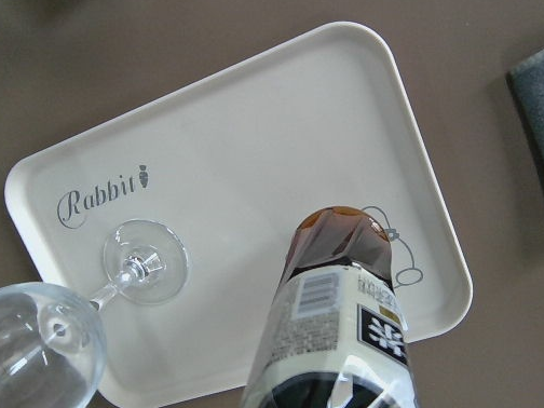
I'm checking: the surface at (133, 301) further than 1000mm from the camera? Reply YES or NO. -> NO
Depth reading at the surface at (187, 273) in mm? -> 384mm
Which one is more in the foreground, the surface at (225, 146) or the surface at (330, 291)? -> the surface at (330, 291)
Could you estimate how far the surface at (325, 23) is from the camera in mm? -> 320mm
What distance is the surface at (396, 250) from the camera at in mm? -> 346mm
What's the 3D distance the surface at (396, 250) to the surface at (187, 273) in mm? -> 158mm
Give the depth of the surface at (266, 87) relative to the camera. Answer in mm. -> 337mm
